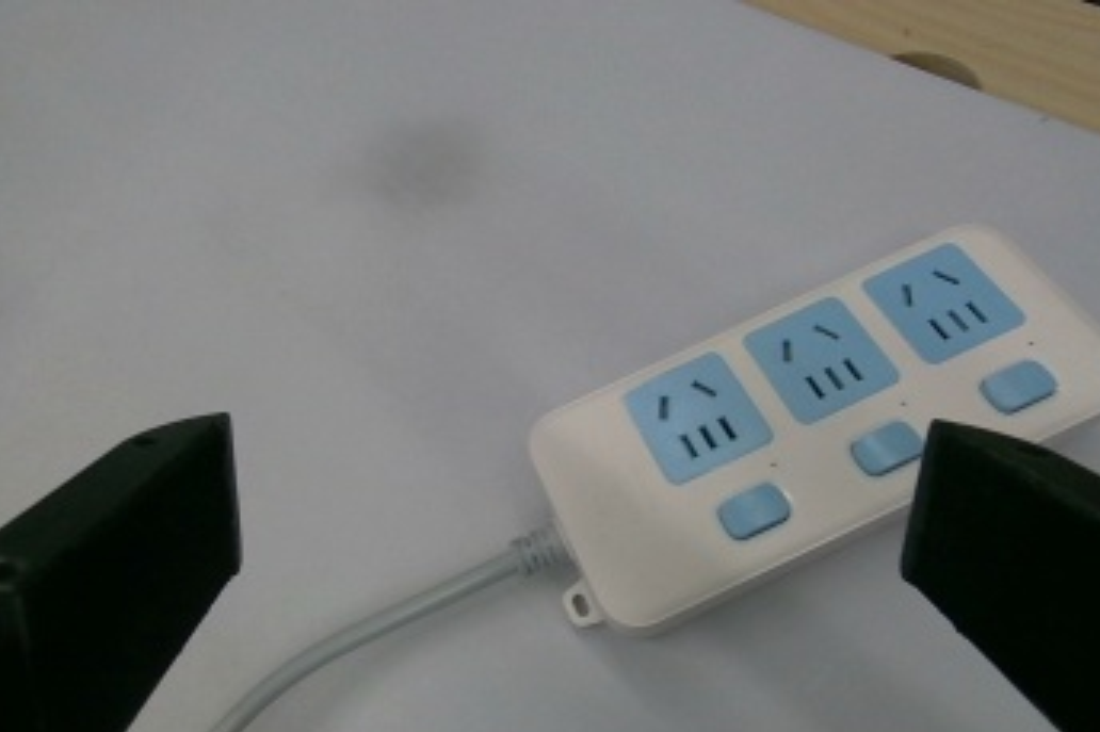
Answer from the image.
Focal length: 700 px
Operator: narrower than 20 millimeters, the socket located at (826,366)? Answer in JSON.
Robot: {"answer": false}
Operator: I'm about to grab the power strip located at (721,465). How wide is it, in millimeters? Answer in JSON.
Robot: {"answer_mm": 69}
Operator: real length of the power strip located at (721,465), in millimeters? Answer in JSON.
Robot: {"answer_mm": 163}
